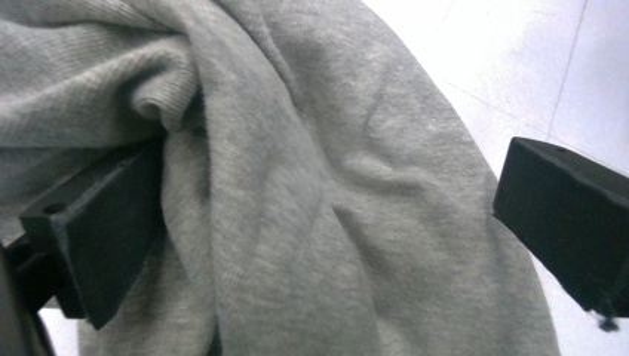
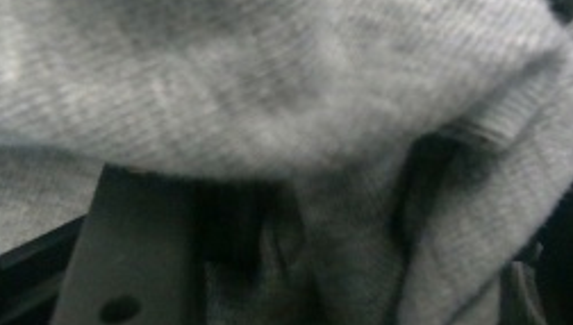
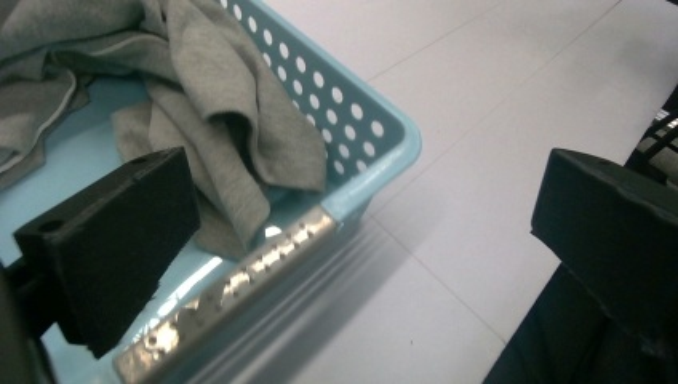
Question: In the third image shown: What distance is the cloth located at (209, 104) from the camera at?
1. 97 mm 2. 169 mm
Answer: 2

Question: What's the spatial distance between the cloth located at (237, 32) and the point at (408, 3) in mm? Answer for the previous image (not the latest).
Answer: 23 mm

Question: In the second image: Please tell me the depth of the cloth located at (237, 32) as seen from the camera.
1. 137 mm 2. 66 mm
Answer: 2

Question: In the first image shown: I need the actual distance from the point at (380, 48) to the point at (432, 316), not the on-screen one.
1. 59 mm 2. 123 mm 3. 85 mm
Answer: 3

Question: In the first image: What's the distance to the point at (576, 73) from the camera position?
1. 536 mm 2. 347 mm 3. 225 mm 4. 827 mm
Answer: 3

